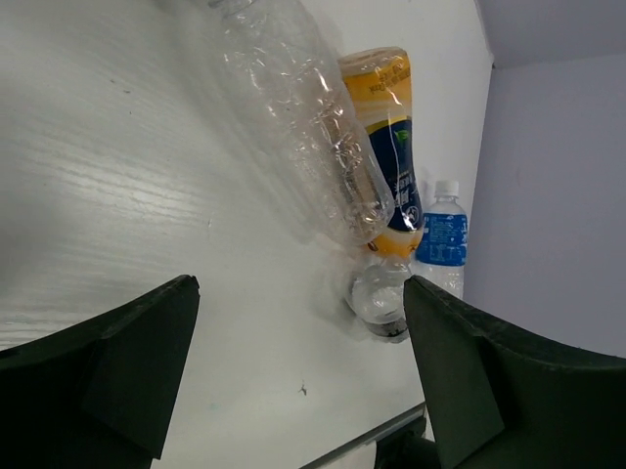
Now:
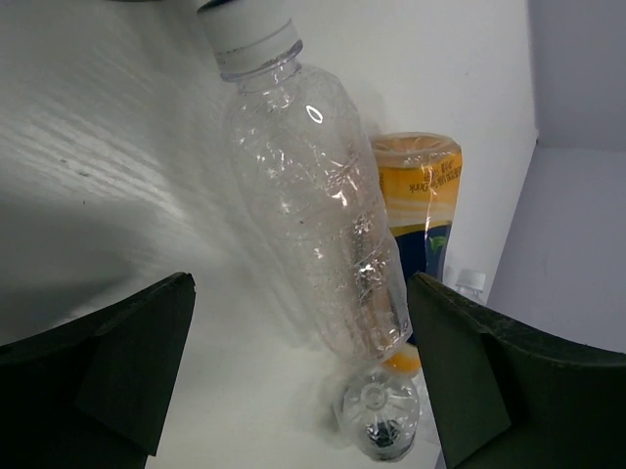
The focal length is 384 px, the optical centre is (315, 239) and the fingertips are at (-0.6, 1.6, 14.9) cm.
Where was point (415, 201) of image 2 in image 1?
[376, 101]
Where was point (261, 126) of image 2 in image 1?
[243, 44]
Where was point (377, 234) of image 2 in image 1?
[346, 119]
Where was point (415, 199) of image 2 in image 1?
[376, 99]
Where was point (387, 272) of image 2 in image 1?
[362, 153]
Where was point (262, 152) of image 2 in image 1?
[245, 63]
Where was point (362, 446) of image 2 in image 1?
[372, 327]
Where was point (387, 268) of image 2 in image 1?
[361, 150]
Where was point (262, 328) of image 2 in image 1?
[272, 226]
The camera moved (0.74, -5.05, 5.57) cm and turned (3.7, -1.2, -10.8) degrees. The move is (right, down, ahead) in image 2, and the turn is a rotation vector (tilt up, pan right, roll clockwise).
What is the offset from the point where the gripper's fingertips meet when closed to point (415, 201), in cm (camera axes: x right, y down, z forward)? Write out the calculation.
Same point in image 1: (376, 101)
Lens distortion: small
Without the rotation = (376, 101) rotated by (-3.7, 1.2, 10.8) degrees = (405, 142)
Parallax in y = 142 − 201 = -59 px
Pixels from centre = 142 − 239 = -97 px
Depth = (focal length × move down − pixels from centre × move ahead) ÷ parallax = (384 × (-5.05) − (-97) × 5.57) ÷ (-59) = (-1939.2 − (-540.29)) ÷ (-59) = -1398.91 ÷ (-59) = 23.7 cm
Right of the camera = (x − centre x) × depth ÷ focal length = (415 − 315) × 23.7 ÷ 384 = 6.2 cm
Down from the camera = (y − centre y) × depth ÷ focal length = (201 − 239) × 23.7 ÷ 384 = -2.3 cm
From the fingertips = (right, down, depth) − fingertips = (6.2, -2.3, 23.7) − (-0.6, 1.6, 14.9) = (6.8, -3.9, 8.8) cm
If I closed now, would that point be between the fingertips? no
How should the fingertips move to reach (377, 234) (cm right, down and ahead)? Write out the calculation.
Same point in image 1: (346, 119)
Lens distortion: small
Without the rotation = (346, 119) rotated by (-3.7, 1.2, 10.8) degrees = (373, 154)
Parallax in y = 154 − 234 = -80 px
Pixels from centre = 154 − 239 = -85 px
Depth = (focal length × move down − pixels from centre × move ahead) ÷ parallax = (384 × (-5.05) − (-85) × 5.57) ÷ (-80) = (-1939.2 − (-473.45)) ÷ (-80) = -1465.75 ÷ (-80) = 18.3 cm
Right of the camera = (x − centre x) × depth ÷ focal length = (377 − 315) × 18.3 ÷ 384 = 3.0 cm
Down from the camera = (y − centre y) × depth ÷ focal length = (234 − 239) × 18.3 ÷ 384 = -0.2 cm
From the fingertips = (right, down, depth) − fingertips = (3.0, -0.2, 18.3) − (-0.6, 1.6, 14.9) = (3.6, -1.8, 3.4) cm
If I closed now, would that point be between the fingertips? no
